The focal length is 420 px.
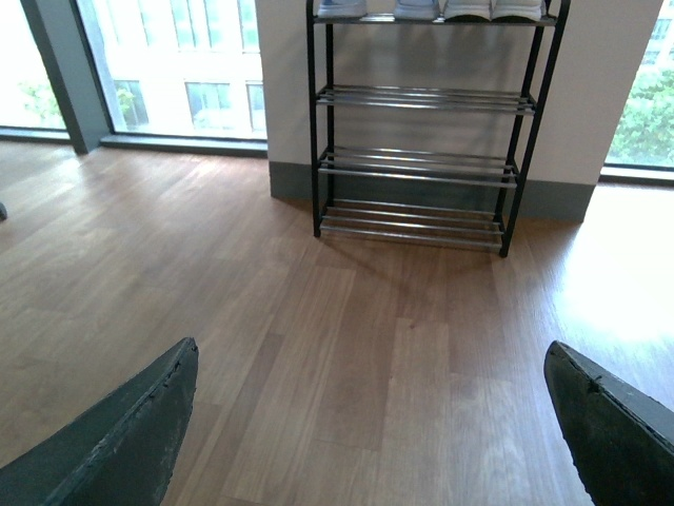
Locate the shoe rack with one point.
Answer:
(421,127)

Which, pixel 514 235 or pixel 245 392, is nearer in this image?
pixel 245 392

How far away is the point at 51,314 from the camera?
885 mm

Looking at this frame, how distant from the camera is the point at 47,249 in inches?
43.16

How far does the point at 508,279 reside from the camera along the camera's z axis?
0.977 m

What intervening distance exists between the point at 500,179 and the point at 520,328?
460mm

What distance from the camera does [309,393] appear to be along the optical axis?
71.9 centimetres

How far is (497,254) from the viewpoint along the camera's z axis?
3.505 ft

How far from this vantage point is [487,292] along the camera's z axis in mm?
939

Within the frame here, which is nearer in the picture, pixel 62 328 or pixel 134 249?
pixel 62 328

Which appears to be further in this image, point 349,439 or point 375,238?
point 375,238

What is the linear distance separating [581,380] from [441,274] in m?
0.932

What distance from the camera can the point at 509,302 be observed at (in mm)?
911

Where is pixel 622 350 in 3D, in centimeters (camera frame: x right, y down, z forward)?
(54.4, 17.6, 79.1)

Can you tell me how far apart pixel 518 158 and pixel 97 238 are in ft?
3.785

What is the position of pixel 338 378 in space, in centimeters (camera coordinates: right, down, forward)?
(0.2, 21.4, 74.4)

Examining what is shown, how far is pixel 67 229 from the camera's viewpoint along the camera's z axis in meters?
1.177

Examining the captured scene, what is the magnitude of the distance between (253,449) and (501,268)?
705 mm
